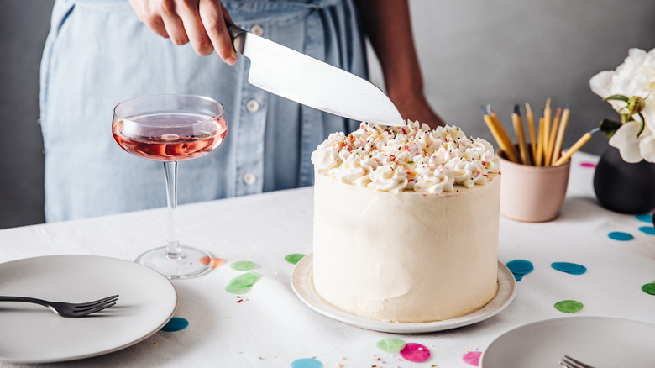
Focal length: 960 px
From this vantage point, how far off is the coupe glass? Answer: 34.7 inches
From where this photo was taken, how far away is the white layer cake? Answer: 31.4 inches
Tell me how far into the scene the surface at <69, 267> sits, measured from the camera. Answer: 34.5 inches
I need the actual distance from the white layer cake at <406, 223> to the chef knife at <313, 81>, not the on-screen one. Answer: 7.1 inches
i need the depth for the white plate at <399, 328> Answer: 31.7 inches
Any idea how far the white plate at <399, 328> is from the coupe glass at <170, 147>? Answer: 10.5 inches
